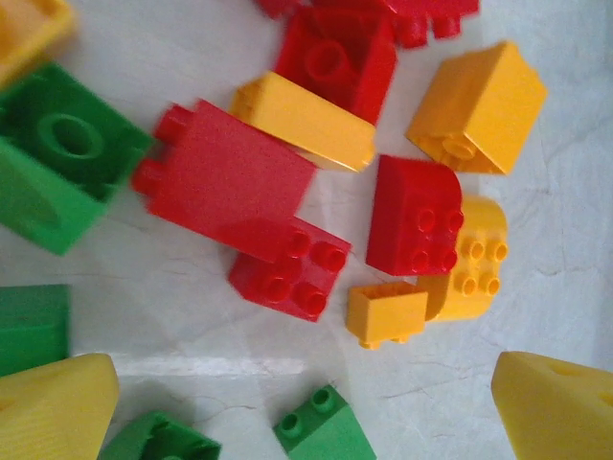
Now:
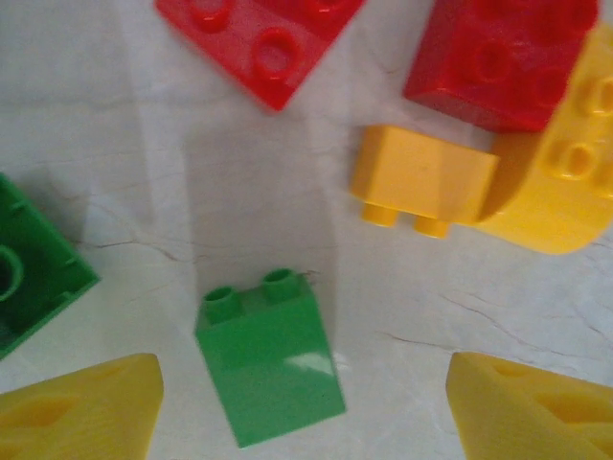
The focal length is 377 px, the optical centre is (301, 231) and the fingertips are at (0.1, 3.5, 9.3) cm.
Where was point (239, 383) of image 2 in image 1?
out of view
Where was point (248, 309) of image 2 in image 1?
[311, 426]
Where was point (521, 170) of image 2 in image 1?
[442, 294]
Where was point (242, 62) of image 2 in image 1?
[293, 307]
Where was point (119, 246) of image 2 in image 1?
[218, 415]
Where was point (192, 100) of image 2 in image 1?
[246, 314]
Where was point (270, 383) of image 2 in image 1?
out of view
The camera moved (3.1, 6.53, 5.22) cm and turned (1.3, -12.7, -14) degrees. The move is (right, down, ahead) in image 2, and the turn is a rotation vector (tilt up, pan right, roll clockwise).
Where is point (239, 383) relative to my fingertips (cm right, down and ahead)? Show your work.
In image 1: out of view, so can't triangulate
Depth by eye ≈ 9.6 cm
Right of the camera = (x - centre x) · depth / focal length = (239 - 301) · 9.6 / 377 = -1.6 cm
Down from the camera = (y - centre y) · depth / focal length = (383 - 231) · 9.6 / 377 = 3.9 cm
From the fingertips = (right, down, depth) - fingertips = (-1.6, 3.9, 9.6) - (0.1, 3.5, 9.3) = (-1.7, 0.4, 0.3) cm
Between the fingers? yes
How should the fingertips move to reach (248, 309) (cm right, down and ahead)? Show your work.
In image 1: (311, 426)
Lens distortion: small
Corrected for the turn = (311, 426) rotated by (-1.3, 12.7, 14) degrees = (345, 447)
Parallax in y = 447 - 309 = 138 px
Pixels from centre = 447 - 231 = 216 px
Depth = (focal length · move down - pixels from centre · move ahead) / parallax = (377 · 6.53 - 216 · 5.22) / 138 = (2461.81 - 1127.52) / 138 = 1334.29 / 138 = 9.7 cm
Right of the camera = (x - centre x) · depth / focal length = (248 - 301) · 9.7 / 377 = -1.4 cm
Down from the camera = (y - centre y) · depth / focal length = (309 - 231) · 9.7 / 377 = 2.0 cm
From the fingertips = (right, down, depth) - fingertips = (-1.4, 2.0, 9.7) - (0.1, 3.5, 9.3) = (-1.5, -1.5, 0.4) cm
Between the fingers? maybe
